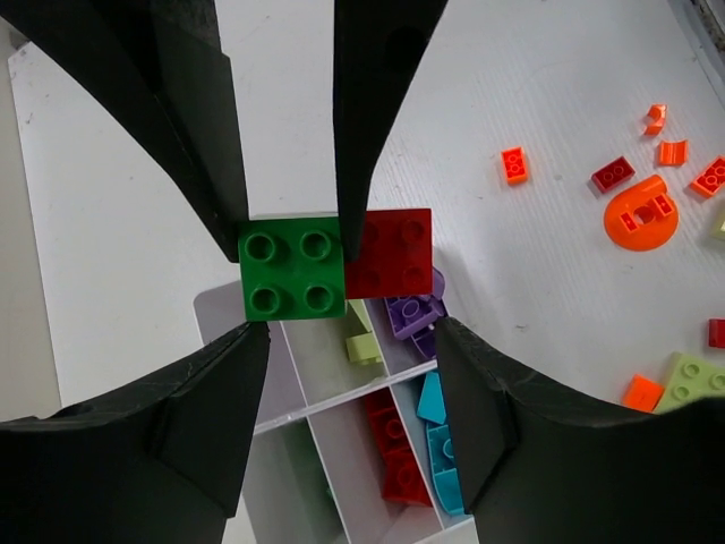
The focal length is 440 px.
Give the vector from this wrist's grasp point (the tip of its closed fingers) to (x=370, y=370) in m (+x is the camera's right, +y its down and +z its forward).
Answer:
(0.010, 0.059, 0.216)

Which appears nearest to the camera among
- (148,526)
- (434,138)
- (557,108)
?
(148,526)

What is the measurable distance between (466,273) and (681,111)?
193mm

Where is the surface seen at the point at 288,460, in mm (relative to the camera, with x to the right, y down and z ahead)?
(-55, 129, 313)

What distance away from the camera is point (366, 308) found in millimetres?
292

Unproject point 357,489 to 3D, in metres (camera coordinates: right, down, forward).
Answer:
(-0.005, 0.138, 0.289)

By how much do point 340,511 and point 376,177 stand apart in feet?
0.88

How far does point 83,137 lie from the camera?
540mm

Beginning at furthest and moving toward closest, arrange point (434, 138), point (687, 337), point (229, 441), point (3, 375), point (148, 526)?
point (3, 375) > point (434, 138) > point (687, 337) > point (229, 441) > point (148, 526)

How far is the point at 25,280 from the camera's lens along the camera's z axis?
0.52 m

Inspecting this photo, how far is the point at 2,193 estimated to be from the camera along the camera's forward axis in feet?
1.75

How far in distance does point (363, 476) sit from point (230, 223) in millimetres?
232

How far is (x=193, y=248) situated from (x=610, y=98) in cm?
40.4

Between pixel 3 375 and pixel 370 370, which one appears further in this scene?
pixel 3 375

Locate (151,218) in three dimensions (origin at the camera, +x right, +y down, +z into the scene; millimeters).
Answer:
(-238, -67, 488)

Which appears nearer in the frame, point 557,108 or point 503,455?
point 503,455

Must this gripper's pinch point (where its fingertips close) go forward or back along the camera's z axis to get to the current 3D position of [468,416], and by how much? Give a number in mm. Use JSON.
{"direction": "back", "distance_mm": 51}

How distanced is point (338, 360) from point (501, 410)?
27.0cm

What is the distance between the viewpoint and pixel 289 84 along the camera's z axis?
1.441ft

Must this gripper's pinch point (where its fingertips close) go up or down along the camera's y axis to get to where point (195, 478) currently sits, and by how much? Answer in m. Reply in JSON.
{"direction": "down", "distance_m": 0.023}

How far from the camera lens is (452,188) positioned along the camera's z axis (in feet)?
1.22

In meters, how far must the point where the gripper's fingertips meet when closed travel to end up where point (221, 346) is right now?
0.05

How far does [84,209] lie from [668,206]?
1.945 feet

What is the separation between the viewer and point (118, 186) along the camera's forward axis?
0.51 metres

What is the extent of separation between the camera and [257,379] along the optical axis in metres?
0.13

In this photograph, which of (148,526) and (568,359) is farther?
(568,359)

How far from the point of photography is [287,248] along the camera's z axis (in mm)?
135
